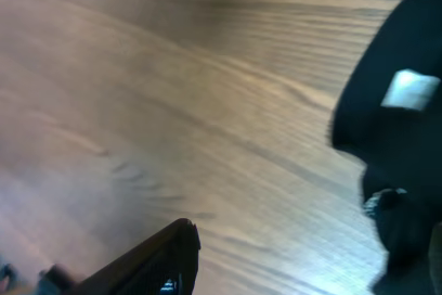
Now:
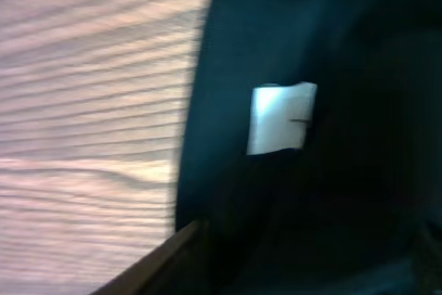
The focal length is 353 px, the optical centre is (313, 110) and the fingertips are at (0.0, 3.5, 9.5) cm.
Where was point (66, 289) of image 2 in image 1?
[246, 144]
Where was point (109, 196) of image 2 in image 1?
[288, 102]
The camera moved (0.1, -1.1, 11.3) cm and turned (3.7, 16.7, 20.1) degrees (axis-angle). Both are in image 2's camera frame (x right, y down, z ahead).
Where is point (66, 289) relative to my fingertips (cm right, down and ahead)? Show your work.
Same point in image 1: (246, 144)
Lens distortion: small
With the camera's turn undone = (246, 144) rotated by (-3.7, -16.7, -20.1) degrees = (153, 214)
Shift in x = 153 - 66 = 87 px
Pixels from centre = 153 - 313 = -160 px
Depth = (focal length × move right - pixels from centre × move ahead) / shift = (353 × 0.1 - (-160) × 11.3) / 87 = (35.3 - (-1808)) / 87 = 1843.3 / 87 = 21.2 cm
Right of the camera ≈ -15.0 cm
Down from the camera ≈ 10.8 cm
From the fingertips = (right, down, depth) - fingertips = (-15.0, 10.8, 21.2) - (0.0, 3.5, 9.5) = (-15.0, 7.3, 11.7) cm
Between the fingers? no
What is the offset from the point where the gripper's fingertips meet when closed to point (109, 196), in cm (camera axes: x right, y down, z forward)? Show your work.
Same point in image 1: (288, 102)
Lens distortion: small
With the camera's turn undone = (288, 102) rotated by (-3.7, -16.7, -20.1) degrees = (184, 153)
Shift in x = 184 - 109 = 75 px
Pixels from centre = 184 - 313 = -129 px
Depth = (focal length × move right - pixels from centre × move ahead) / shift = (353 × 0.1 - (-129) × 11.3) / 75 = (35.3 - (-1457.7)) / 75 = 1493 / 75 = 19.9 cm
Right of the camera = (x - centre x) × depth / focal length = (109 - 313) × 19.9 / 353 = -11.5 cm
Down from the camera = (y - centre y) × depth / focal length = (196 - 110) × 19.9 / 353 = 4.8 cm
From the fingertips = (right, down, depth) - fingertips = (-11.5, 4.8, 19.9) - (0.0, 3.5, 9.5) = (-11.5, 1.3, 10.4) cm
Between the fingers? no
